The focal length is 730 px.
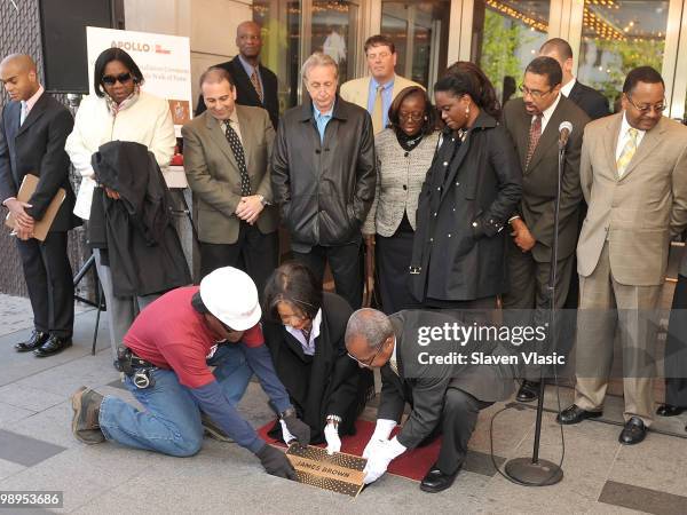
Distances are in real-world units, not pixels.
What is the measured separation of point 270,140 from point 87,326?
2.01 m

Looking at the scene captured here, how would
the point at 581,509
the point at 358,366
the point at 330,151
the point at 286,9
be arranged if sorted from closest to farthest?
the point at 581,509
the point at 358,366
the point at 330,151
the point at 286,9

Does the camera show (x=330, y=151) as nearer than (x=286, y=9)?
Yes

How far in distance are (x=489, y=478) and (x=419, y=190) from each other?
1.61 m

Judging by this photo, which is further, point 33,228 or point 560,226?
point 33,228

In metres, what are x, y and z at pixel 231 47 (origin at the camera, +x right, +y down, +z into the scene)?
(-0.93, -1.75, 6.08)

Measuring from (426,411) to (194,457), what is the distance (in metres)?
1.11

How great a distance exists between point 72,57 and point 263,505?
338 cm

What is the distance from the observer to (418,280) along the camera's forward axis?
12.3ft

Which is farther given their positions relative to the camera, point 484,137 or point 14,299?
point 14,299

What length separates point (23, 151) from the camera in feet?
14.8

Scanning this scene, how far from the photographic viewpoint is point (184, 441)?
328cm

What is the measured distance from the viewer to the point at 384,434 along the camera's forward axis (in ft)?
10.3

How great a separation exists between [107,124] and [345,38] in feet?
13.9

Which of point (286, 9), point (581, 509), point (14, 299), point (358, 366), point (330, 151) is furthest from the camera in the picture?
point (286, 9)

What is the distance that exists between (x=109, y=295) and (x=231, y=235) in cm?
79

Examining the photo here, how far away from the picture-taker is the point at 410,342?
305cm

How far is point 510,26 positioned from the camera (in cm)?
732

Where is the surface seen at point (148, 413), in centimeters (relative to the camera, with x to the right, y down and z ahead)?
(-89, 72, 333)

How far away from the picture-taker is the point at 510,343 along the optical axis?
12.8ft

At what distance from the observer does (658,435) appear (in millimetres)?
3614

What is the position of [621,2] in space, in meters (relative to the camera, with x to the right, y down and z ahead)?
(2.59, -2.37, 6.80)

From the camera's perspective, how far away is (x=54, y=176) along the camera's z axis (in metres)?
4.47
